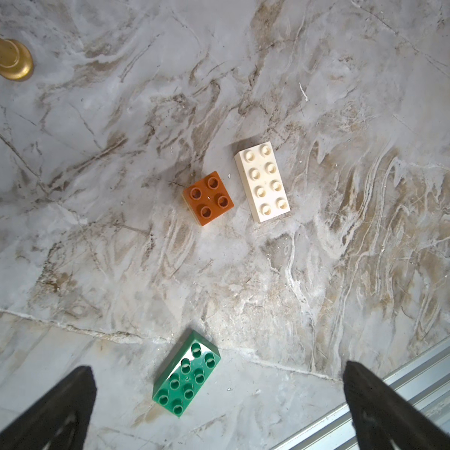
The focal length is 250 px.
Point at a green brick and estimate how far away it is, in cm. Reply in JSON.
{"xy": [182, 380], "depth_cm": 23.1}
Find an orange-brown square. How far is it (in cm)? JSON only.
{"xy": [209, 202], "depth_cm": 20.7}
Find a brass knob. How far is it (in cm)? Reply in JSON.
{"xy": [11, 58], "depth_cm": 19.7}
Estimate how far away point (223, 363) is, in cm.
25.7
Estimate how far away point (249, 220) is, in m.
0.254
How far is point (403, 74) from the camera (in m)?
0.273
